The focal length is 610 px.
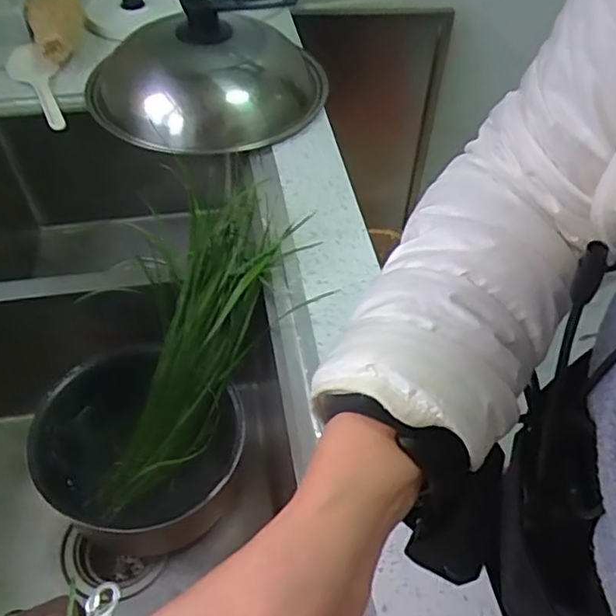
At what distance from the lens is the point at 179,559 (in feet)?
2.11

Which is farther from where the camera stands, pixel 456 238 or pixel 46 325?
pixel 46 325

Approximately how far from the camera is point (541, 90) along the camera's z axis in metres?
0.29

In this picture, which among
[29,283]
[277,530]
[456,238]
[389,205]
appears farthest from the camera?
[389,205]

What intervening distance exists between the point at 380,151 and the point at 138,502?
1.02 metres

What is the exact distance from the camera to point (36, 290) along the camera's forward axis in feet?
2.03

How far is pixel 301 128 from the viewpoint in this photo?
0.80 meters

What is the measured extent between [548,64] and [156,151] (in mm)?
597

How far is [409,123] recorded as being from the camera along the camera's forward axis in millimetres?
1408

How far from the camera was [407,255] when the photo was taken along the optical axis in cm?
31.9

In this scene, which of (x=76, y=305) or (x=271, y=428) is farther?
(x=271, y=428)

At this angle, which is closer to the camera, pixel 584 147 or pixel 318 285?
pixel 584 147

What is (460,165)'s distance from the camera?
0.35 metres

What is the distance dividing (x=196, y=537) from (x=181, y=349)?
0.20 m

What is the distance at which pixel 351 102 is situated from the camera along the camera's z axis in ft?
4.10

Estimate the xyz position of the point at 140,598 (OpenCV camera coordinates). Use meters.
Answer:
(-0.168, 0.292, 0.616)

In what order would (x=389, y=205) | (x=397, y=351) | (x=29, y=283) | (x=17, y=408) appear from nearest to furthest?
(x=397, y=351) → (x=29, y=283) → (x=17, y=408) → (x=389, y=205)

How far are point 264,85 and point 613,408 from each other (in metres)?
0.67

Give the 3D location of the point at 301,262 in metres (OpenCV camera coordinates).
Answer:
(-0.006, -0.047, 0.641)

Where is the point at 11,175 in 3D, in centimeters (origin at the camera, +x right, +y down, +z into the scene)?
(-41.0, -18.3, 84.4)

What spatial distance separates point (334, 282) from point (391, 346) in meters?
0.36

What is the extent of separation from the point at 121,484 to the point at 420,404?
48.3 cm

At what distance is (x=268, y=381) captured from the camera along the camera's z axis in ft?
2.51
